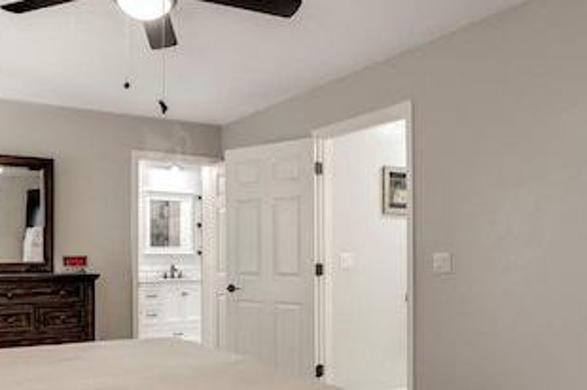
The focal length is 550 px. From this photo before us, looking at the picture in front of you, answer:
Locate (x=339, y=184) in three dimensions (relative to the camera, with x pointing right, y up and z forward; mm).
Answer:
(330, 67, 4379)

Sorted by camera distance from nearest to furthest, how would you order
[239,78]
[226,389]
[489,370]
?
[226,389], [489,370], [239,78]

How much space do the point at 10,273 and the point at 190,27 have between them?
2.40 meters

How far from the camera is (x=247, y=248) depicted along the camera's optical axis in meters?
4.59

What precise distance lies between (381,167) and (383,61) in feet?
3.54

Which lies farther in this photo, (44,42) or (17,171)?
(17,171)

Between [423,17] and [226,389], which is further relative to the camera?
[423,17]

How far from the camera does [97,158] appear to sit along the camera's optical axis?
467 centimetres

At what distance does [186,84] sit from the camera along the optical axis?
13.5 feet

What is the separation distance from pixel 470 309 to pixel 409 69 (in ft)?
4.93

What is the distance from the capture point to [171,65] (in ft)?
12.2

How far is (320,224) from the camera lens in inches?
165

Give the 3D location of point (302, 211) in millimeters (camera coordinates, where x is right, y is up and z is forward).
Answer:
(43, -132, 4256)

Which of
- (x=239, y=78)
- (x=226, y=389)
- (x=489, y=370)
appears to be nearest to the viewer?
(x=226, y=389)

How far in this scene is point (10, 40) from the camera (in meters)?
3.14

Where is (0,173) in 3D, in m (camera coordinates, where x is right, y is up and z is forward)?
(-2.33, 0.18, 4.15)

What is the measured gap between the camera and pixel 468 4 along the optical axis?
121 inches

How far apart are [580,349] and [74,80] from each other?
3473mm

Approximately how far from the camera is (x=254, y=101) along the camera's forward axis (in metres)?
4.68

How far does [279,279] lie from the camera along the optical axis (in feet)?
14.3

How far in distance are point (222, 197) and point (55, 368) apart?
3364 mm

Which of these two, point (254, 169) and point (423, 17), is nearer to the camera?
point (423, 17)

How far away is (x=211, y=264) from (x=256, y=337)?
119cm
